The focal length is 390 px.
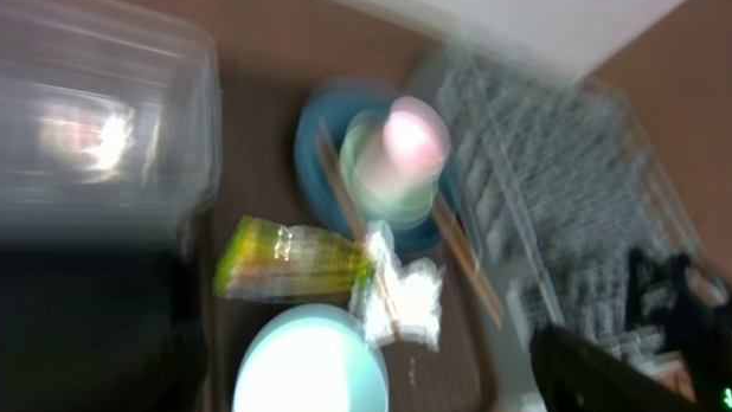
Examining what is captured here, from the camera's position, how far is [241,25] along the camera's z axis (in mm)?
441

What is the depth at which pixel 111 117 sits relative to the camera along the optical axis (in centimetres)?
31.2

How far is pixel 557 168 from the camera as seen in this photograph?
22.61 inches

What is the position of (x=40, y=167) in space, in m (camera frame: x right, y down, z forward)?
(-0.237, -0.028, 0.279)

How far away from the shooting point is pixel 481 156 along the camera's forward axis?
0.453 meters

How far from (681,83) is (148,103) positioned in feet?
3.143

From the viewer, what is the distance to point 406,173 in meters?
0.386

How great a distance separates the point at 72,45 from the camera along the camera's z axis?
27.5cm

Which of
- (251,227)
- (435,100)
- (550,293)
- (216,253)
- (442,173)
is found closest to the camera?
(216,253)

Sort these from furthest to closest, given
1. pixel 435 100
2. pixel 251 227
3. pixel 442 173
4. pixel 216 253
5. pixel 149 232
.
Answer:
pixel 435 100 → pixel 442 173 → pixel 251 227 → pixel 216 253 → pixel 149 232

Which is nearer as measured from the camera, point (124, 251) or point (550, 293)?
point (124, 251)

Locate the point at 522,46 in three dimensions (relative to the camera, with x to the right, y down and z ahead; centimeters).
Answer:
(34.2, -34.7, 83.0)

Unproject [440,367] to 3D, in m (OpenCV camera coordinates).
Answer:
(0.076, 0.165, 0.391)

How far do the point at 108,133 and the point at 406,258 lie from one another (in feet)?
0.949

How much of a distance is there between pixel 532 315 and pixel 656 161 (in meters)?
0.602

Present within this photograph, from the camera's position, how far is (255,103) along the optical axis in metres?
0.404

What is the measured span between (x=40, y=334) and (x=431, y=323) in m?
0.323

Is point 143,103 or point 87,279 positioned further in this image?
point 143,103

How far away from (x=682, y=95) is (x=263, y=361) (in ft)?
3.062

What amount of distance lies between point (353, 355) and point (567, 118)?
568mm

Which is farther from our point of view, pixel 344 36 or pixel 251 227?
pixel 344 36

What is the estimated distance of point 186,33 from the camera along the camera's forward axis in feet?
0.905

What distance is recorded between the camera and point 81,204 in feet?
0.799
